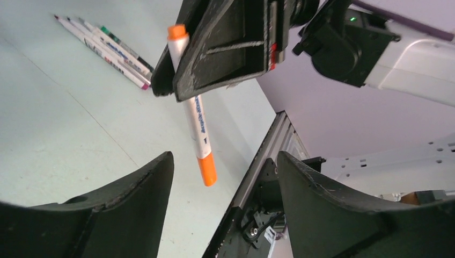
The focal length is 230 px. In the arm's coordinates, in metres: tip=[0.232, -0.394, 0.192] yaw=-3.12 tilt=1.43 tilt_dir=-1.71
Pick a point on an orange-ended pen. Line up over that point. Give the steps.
Orange-ended pen: pixel (177, 34)
Going straight down, the gripper lands at: (102, 195)
Error right in the picture ≈ -0.053 m (as if seen from straight overhead; perspective puts the point's pixel right of the landing spot)
Error up in the picture ≈ 0.058 m
Picture right, in the arm's axes = (cos(yaw), sin(yaw)) = (cos(-3.12), sin(-3.12)) = (-1.000, -0.022)
Picture up, in the arm's axes = (-sin(yaw), cos(yaw)) = (0.022, -1.000)
Move = error right * picture right + error up * picture up = -0.053 * (-1.000, -0.022) + 0.058 * (0.022, -1.000) = (0.054, -0.057) m
Goal = tip + move = (0.232, -0.394) + (0.054, -0.057) = (0.286, -0.451) m
Distance to move = sqrt(0.054^2 + (-0.057)^2) = 0.079 m
Lined up before the move (within 0.02 m)? 0.079 >= 0.02, so no
